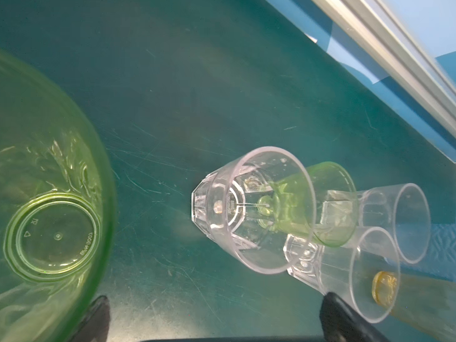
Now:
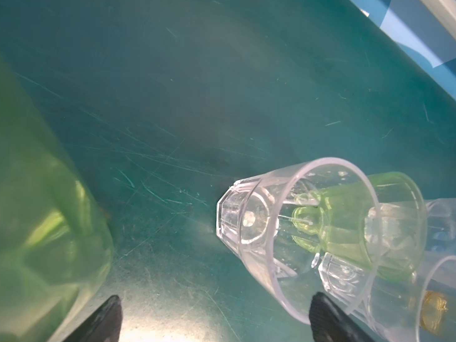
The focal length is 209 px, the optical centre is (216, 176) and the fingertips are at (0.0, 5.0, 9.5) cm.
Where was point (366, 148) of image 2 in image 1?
[319, 149]
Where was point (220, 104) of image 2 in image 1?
[192, 111]
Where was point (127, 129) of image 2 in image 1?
[113, 130]
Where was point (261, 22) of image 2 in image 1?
[225, 46]
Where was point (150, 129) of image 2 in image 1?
[133, 131]
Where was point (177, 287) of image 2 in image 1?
[157, 265]
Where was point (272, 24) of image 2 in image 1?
[235, 47]
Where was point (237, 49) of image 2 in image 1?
[206, 67]
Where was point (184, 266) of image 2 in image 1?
[163, 247]
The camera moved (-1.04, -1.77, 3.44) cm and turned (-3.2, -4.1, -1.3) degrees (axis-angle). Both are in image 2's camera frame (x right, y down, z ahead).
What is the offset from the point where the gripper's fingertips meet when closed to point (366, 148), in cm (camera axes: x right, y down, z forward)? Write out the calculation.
In image 1: (319, 149)
Lens distortion: small
Corrected for the turn = (319, 149) rotated by (3.2, 4.1, 1.3) degrees = (340, 138)
Shift in x = 340 - 366 = -26 px
Pixels from centre = 340 - 216 = 124 px
Depth = (focal length * move right - pixels from centre * move ahead) / shift = (209 * (-1.04) - 124 * 3.44) / (-26) = (-217.36 - 426.56) / (-26) = -643.92 / (-26) = 24.8 cm
Right of the camera ≈ 17.9 cm
Down from the camera ≈ -3.1 cm
From the fingertips = (right, down, depth) - fingertips = (17.9, -3.1, 24.8) - (0.0, 5.0, 9.5) = (17.9, -8.1, 15.3) cm
Would closing now pinch that exact spot? no
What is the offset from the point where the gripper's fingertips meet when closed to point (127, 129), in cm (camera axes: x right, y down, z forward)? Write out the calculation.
In image 1: (113, 130)
Lens distortion: small, but non-square pixels can throw off triangulation
Depth ≈ 15.5 cm
Right of the camera ≈ -6.6 cm
Down from the camera ≈ -3.3 cm
From the fingertips = (right, down, depth) - fingertips = (-6.6, -3.3, 15.5) - (0.0, 5.0, 9.5) = (-6.6, -8.3, 6.0) cm
Would closing now pinch that exact spot? no
